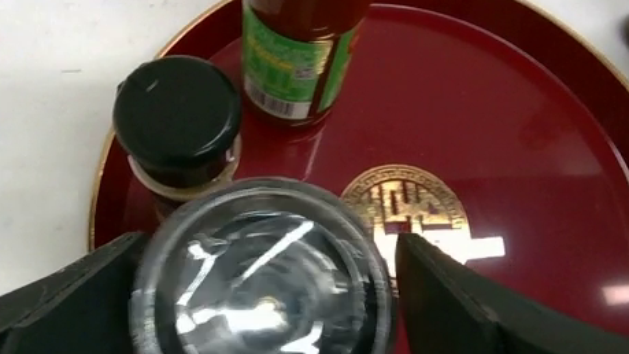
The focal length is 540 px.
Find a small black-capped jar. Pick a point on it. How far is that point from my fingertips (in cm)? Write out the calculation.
Where the fingertips would meet: pixel (270, 245), depth ≈ 14.9 cm
Small black-capped jar: pixel (177, 115), depth ≈ 16.9 cm
Ahead = object depth − fingertip depth = 16.9 − 14.9 = 2.0 cm
Right of the fingertips ≈ -3.0 cm
Down from the fingertips ≈ -3.9 cm
Straight-line distance = √(ahead² + right² + down²) = √(2.0² + (-3.0)² + (-3.9)²) = 5.3 cm
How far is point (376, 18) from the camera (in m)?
0.32
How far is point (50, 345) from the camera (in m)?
0.09
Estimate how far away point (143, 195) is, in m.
0.27
